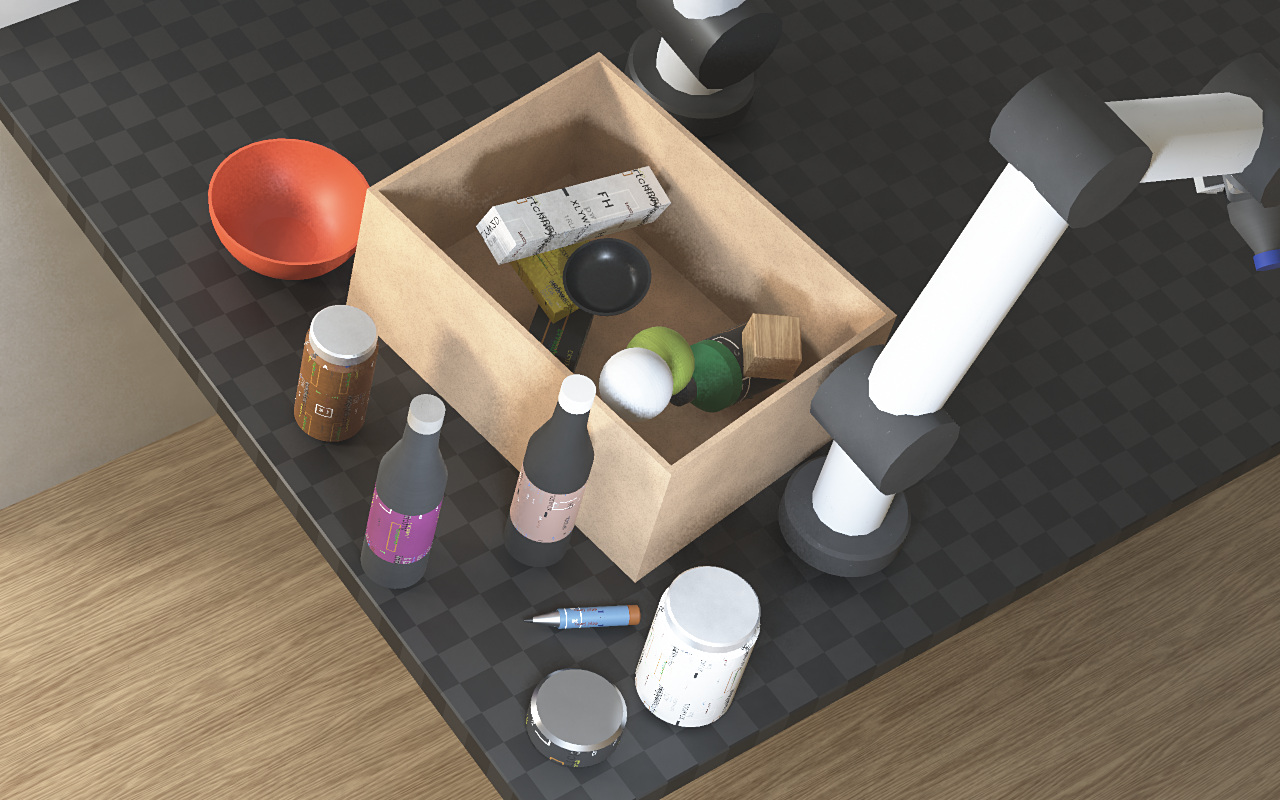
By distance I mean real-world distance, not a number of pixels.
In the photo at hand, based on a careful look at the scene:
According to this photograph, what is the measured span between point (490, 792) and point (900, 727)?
20.83 inches

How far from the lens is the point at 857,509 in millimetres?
2806

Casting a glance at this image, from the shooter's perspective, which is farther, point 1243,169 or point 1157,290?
point 1157,290

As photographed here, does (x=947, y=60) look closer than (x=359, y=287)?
No

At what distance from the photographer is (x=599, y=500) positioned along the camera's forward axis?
2778 millimetres

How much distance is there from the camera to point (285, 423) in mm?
2838

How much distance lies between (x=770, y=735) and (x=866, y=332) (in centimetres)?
37.8

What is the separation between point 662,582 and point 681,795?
926 millimetres

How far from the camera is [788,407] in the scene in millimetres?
2782

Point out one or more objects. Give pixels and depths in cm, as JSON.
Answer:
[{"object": "bowl", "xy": [288, 207], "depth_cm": 298.6}]

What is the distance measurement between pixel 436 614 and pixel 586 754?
0.652ft

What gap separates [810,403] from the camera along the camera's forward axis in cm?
282.2

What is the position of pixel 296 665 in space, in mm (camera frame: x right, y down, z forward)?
(-413, 319, 3691)

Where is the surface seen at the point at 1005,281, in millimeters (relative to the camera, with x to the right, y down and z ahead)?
(311, -101, 2610)

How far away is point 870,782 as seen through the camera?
3744 mm

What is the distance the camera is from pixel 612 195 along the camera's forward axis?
2.913 metres

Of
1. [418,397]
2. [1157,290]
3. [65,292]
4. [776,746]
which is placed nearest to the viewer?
[418,397]

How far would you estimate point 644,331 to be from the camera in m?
2.807
